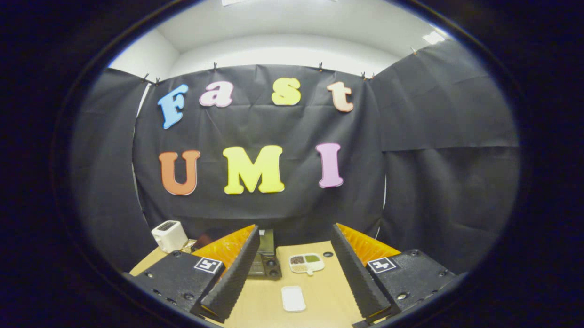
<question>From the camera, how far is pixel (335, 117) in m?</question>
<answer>0.947 m or so.</answer>
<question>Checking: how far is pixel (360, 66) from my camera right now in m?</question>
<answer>Looks like 1.010 m.</answer>
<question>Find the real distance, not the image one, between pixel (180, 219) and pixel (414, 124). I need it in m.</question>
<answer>That's roughly 1.616 m.</answer>
